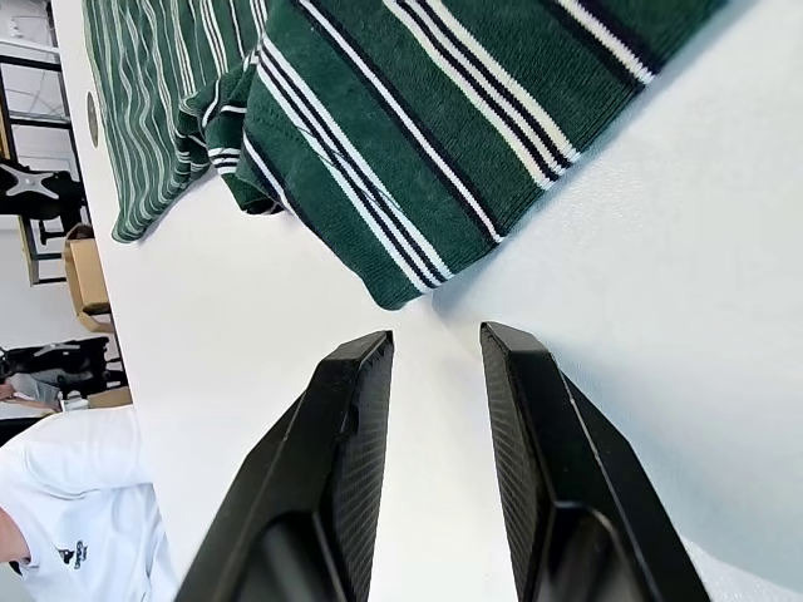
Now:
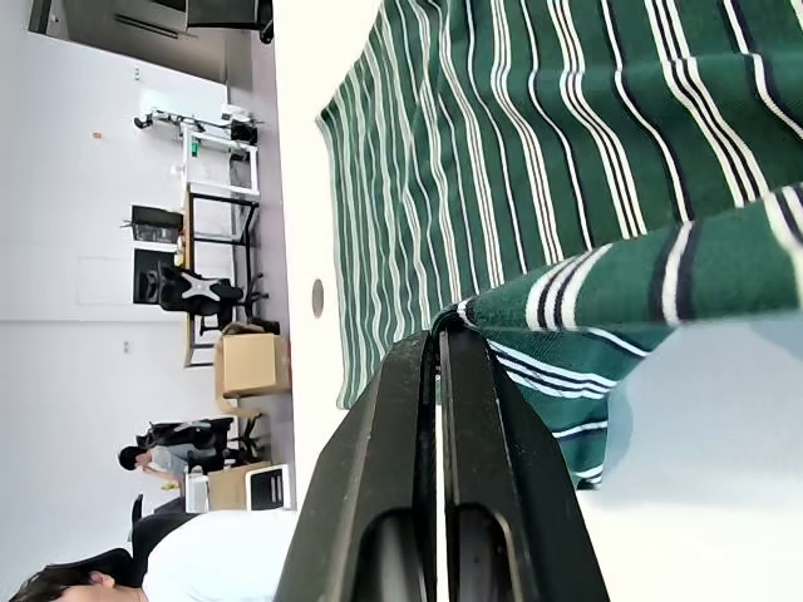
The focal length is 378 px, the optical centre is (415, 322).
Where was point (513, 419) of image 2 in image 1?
on the gripper
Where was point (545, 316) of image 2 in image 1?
moved
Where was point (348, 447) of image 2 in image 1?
on the gripper
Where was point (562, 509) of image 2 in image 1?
on the gripper
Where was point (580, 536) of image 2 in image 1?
on the gripper
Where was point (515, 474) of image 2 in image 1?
on the gripper
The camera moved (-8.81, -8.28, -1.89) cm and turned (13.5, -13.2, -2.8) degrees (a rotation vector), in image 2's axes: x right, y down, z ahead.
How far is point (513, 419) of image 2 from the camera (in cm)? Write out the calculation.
In image 1: it moves with the camera, so can't triangulate
Depth by eye ≈ 6.5 cm
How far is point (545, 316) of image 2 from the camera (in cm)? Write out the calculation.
In image 1: it moved, so can't triangulate
Depth by eye ≈ 8.5 cm
